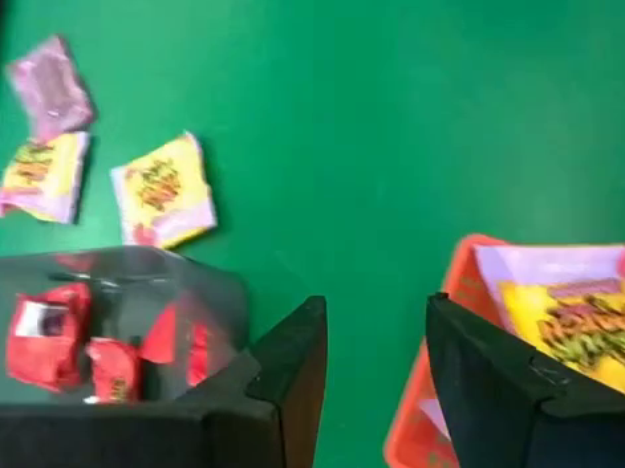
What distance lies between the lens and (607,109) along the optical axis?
22.8cm

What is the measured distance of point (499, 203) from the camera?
243 mm

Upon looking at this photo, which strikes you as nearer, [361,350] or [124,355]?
[361,350]

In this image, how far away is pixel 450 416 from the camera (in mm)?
86

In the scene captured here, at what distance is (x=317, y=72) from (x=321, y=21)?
3.9cm

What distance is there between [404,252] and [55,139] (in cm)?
31.8

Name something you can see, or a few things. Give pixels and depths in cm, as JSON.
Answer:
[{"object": "yellow candy bag", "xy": [600, 318], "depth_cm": 16.4}]

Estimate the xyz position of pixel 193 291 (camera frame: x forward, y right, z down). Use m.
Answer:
(0.237, -0.064, 0.031)

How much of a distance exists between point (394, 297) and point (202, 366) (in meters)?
0.12

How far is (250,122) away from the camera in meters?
0.32

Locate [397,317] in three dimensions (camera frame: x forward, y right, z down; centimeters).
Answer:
(25.6, 5.1, 5.0)

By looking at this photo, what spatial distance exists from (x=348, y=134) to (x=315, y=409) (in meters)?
0.23

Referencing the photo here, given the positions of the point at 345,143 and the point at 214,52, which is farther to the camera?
the point at 214,52

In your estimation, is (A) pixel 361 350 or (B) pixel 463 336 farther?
(A) pixel 361 350

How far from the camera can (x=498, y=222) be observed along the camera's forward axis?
241 mm

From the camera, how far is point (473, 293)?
0.20 meters

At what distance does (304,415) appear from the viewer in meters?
0.08

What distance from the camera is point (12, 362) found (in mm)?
321
